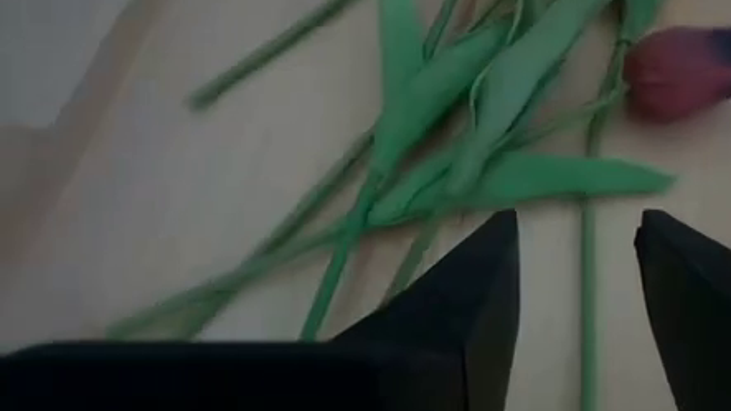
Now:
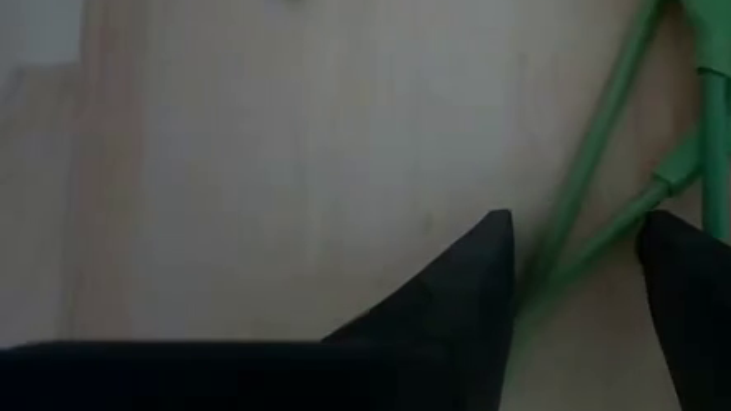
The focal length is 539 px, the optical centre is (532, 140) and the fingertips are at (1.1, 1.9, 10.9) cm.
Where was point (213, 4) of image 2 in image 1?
[149, 109]
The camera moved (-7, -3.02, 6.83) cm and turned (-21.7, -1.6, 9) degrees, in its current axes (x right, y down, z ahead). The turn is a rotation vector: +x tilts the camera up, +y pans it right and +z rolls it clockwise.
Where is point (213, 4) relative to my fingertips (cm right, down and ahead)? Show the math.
In image 1: (149, 109)
Lens distortion: small
Without the rotation = (149, 109) rotated by (21.7, 1.6, -9) degrees = (127, -41)
Parallax in x = 127 - 213 = -86 px
Pixels from centre = 127 - 532 = -405 px
Depth = (focal length * move right - pixels from centre * move ahead) / parallax = (539 * (-7) - (-405) * 6.83) / (-86) = (-3773 - (-2766.15)) / (-86) = -1006.85 / (-86) = 11.7 cm
Right of the camera: about -7.1 cm
Down from the camera: about -3.0 cm
From the fingertips = (right, down, depth) - fingertips = (-7.1, -3.0, 11.7) - (1.1, 1.9, 10.9) = (-8.2, -4.9, 0.8) cm
Is that point where the fingertips would close? no
